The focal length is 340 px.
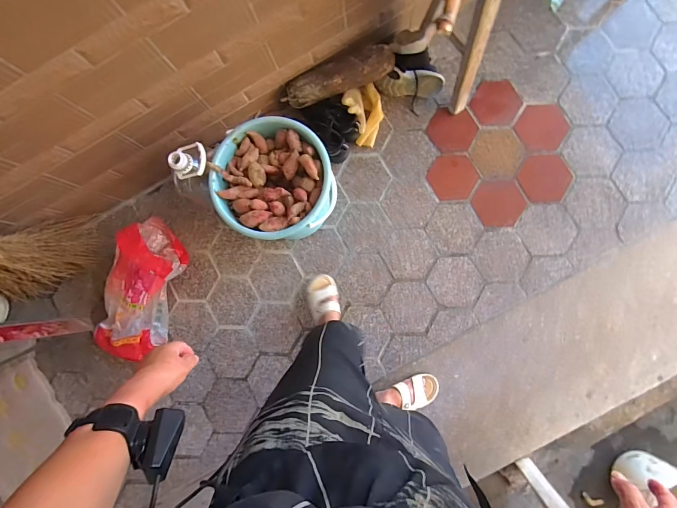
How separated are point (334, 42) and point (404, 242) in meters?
0.69

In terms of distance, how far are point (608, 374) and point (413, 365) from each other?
2.001ft

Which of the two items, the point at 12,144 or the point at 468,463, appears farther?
the point at 468,463

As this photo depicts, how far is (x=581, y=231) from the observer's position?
113.9cm

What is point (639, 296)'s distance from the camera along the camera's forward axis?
3.644 feet

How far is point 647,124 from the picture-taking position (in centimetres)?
116.7

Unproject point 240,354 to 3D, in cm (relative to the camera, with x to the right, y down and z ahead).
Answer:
(-34.4, 35.4, 119.3)

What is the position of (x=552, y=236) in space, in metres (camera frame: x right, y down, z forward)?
(0.723, -0.060, 1.148)

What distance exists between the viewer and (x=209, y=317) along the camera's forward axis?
4.034ft

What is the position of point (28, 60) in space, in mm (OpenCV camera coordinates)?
(-622, -389, 681)

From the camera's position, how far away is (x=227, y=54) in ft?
2.98

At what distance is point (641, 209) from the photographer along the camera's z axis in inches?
44.78

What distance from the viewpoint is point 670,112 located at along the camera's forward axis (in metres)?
1.17

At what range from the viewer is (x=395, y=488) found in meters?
0.29

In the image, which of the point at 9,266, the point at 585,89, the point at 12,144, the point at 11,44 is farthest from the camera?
the point at 585,89

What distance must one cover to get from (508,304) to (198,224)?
3.716 ft

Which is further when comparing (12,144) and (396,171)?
(396,171)

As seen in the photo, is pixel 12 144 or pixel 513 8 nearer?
pixel 12 144

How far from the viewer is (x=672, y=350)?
3.544ft

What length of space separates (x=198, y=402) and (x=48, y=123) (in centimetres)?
95.0

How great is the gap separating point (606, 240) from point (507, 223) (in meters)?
0.32

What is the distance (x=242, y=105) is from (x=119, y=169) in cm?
45.9

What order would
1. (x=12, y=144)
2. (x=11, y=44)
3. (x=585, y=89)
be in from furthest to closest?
(x=585, y=89) > (x=12, y=144) > (x=11, y=44)
